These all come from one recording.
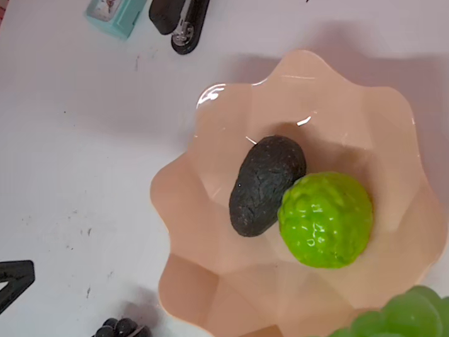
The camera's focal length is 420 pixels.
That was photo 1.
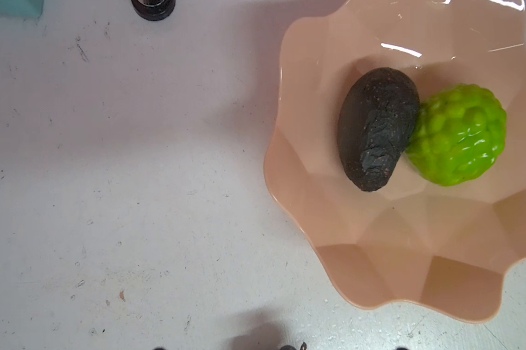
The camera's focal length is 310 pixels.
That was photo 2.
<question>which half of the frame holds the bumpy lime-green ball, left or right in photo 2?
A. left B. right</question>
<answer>B</answer>
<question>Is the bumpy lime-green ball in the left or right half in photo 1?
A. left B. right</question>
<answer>B</answer>
